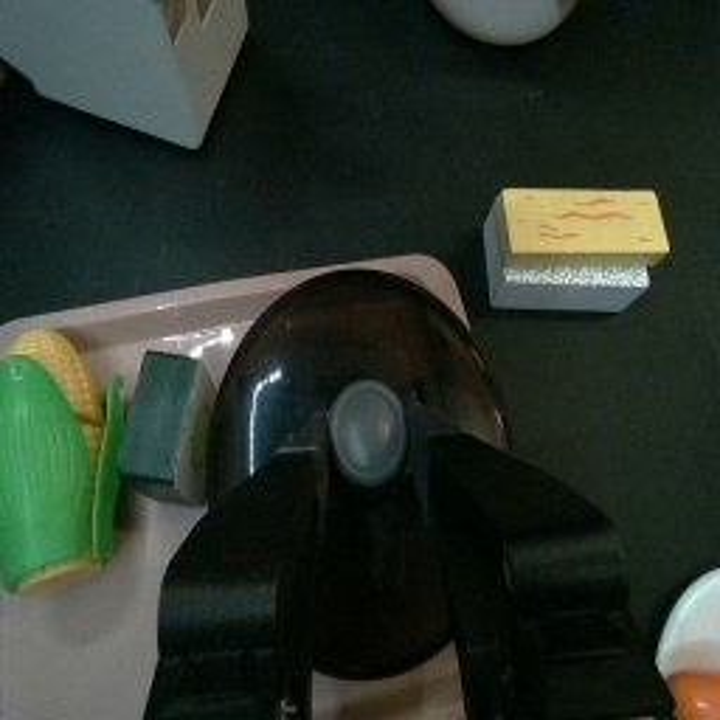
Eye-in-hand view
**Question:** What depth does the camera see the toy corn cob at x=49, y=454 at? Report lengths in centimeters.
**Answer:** That's 16.1 centimeters.

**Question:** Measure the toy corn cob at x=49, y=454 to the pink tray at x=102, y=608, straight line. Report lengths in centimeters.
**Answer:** 5.7 centimeters

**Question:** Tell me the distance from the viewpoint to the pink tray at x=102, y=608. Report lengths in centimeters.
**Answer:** Roughly 18.3 centimeters from the viewpoint.

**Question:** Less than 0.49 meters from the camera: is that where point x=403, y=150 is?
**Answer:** Yes.

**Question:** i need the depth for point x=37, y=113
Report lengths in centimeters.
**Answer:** 25.0 centimeters, roughly.

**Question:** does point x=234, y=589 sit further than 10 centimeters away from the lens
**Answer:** No.

